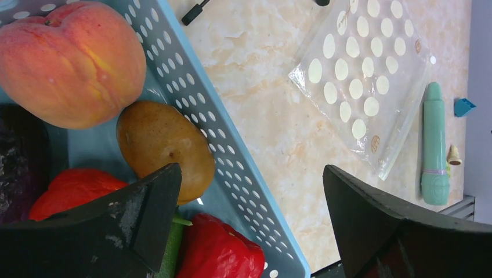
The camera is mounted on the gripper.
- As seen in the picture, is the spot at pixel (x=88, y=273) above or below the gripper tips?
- below
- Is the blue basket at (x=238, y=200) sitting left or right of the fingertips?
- left
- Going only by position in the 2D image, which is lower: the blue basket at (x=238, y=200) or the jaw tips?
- the blue basket at (x=238, y=200)
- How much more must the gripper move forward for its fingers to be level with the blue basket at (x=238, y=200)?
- 3.2 cm
